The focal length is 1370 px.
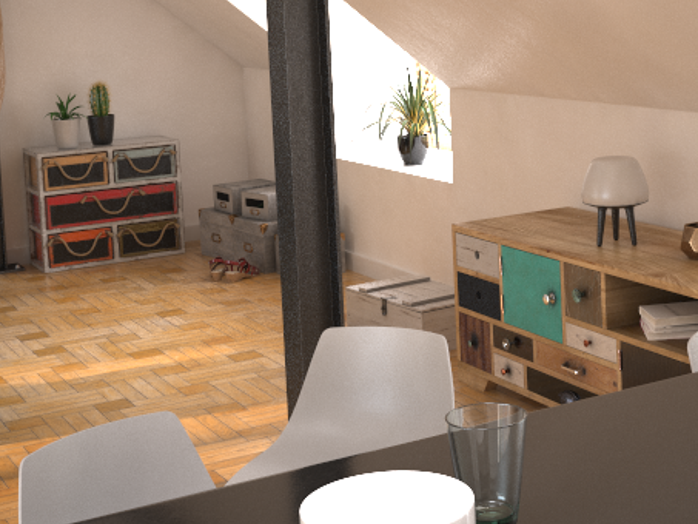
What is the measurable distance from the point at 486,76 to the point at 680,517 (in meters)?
4.39

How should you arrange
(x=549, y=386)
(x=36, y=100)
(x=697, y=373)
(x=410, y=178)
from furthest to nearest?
(x=36, y=100), (x=410, y=178), (x=549, y=386), (x=697, y=373)

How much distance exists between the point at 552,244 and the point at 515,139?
1210mm

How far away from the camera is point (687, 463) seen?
1914mm

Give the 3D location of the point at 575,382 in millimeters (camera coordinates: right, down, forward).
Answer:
(787, 422, 4780)

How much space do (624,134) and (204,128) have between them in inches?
163

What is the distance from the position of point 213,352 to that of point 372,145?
2166 mm

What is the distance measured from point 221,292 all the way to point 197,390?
1.78m

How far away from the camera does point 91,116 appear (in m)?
8.38

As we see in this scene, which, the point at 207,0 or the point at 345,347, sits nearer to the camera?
the point at 345,347

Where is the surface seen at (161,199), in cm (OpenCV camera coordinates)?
(-112, -38, 843)

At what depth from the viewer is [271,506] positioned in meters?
1.89

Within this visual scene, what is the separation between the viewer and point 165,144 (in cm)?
838

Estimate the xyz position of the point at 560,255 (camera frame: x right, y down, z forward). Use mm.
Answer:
(734, -20, 4753)

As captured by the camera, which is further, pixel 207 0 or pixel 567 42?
pixel 207 0

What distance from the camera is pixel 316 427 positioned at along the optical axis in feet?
9.88

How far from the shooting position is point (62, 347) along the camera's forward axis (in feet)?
21.4

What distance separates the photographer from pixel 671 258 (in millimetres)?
4553

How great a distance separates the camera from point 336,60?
781 cm

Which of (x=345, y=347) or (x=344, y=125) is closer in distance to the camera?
(x=345, y=347)

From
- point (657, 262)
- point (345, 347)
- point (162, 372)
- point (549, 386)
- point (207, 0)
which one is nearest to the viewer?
point (345, 347)

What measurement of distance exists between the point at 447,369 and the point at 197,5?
554 centimetres

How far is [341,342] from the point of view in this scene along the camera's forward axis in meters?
3.02
